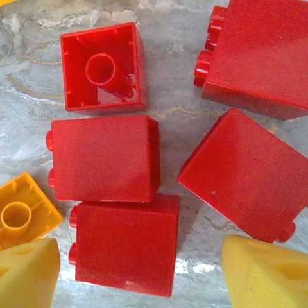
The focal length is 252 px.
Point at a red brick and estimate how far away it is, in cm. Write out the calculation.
Location: (124, 247)
Opposite edges: (75, 240), (177, 246)
Apparent size = √((177 - 75)² + (246 - 240)²) = 102 px
Actual size ≈ 3.9 cm
Distance from the camera = focal length · actual size / apparent size = 252 · 3.9 / 102 = 9.6 cm
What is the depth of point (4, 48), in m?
0.135
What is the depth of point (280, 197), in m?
0.082
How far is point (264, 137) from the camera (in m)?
0.082
